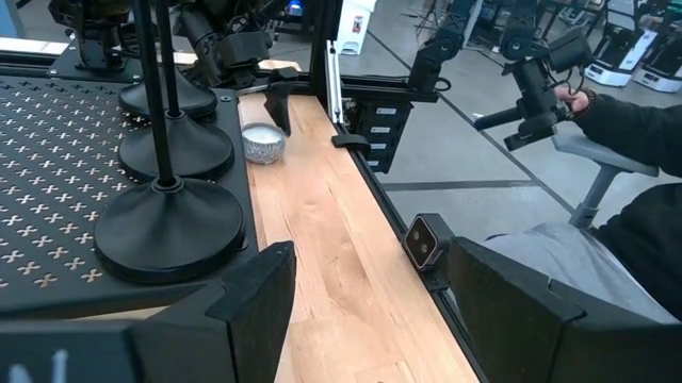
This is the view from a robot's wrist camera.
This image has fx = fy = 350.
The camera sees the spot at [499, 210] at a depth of 209.2 cm.
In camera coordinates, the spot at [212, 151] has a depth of 21.9 cm.
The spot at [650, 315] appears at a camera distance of 62.7 cm.
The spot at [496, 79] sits 428.8 cm from the camera.
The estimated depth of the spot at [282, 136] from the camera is 47.7 cm.
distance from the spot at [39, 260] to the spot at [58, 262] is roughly 0.7 cm
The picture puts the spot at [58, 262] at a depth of 15.1 cm.
